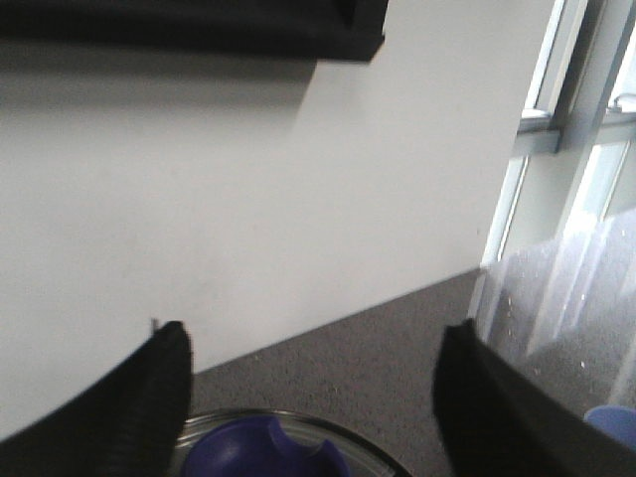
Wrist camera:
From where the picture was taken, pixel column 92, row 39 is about 26cm away.
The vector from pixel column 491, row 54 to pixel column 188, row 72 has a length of 40cm.
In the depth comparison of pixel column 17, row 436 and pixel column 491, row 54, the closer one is pixel column 17, row 436.
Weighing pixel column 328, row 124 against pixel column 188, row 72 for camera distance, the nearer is pixel column 188, row 72.
